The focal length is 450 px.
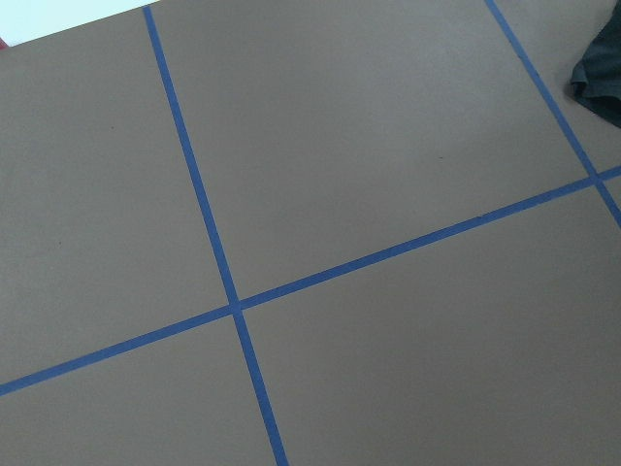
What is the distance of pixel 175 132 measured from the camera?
508 millimetres

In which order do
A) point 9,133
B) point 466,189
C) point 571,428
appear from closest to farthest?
point 571,428
point 466,189
point 9,133

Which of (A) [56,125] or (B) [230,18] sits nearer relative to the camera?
(A) [56,125]

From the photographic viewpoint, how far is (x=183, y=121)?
0.512 m

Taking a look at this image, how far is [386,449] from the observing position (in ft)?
1.342

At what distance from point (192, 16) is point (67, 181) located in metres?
0.249

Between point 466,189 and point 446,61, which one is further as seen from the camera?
point 446,61

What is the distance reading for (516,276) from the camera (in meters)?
0.451

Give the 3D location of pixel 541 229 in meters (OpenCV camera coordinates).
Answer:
(0.238, -0.006, 0.464)

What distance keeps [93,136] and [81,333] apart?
0.219 m

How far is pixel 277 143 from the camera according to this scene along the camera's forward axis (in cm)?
50.1

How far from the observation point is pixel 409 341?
1.430 feet

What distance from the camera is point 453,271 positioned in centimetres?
45.4

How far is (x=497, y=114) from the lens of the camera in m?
0.504

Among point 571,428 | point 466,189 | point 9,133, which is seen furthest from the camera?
point 9,133

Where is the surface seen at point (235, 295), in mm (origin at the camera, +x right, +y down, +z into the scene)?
(-76, 60, 453)

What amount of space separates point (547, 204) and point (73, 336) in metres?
0.501

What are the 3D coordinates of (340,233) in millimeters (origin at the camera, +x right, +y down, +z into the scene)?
(30, -2, 469)

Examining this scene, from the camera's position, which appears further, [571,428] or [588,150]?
[588,150]

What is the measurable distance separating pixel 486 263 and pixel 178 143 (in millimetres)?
354

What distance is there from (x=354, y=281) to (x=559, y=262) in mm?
207

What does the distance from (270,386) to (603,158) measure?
1.390ft

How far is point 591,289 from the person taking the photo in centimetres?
44.5
